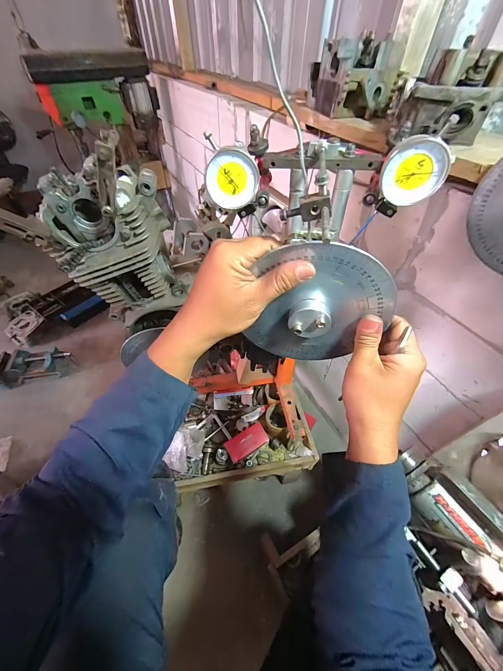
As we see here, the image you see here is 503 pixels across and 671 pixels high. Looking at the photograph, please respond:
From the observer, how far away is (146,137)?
2.05 metres

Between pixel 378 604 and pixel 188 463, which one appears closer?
pixel 378 604

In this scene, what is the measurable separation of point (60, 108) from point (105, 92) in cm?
25.6

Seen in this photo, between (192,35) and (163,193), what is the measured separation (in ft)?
3.60

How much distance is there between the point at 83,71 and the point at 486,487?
94.95 inches

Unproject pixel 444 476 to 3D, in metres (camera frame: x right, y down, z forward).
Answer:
(0.317, 0.231, 0.435)

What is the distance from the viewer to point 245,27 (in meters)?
0.94

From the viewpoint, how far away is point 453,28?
1.544 ft

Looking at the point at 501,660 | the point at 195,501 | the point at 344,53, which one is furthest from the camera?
the point at 195,501

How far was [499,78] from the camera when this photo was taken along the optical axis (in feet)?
1.15

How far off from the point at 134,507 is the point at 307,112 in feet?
2.60

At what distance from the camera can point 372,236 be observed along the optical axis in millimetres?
635

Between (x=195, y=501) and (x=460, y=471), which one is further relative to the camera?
(x=195, y=501)

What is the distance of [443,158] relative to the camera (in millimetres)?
237

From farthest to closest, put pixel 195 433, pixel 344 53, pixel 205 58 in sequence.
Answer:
pixel 205 58, pixel 195 433, pixel 344 53

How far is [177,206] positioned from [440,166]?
2.54 metres

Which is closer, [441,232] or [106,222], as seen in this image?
[106,222]

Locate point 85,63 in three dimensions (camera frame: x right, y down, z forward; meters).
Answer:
(-0.859, -1.411, 1.371)

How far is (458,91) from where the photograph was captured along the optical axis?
1.125ft

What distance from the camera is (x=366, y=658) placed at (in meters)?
0.24

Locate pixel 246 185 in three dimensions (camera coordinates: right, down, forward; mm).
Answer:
(-5, -158, 279)

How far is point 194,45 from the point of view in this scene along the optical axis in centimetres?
139.8

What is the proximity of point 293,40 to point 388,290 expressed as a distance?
3.433 ft
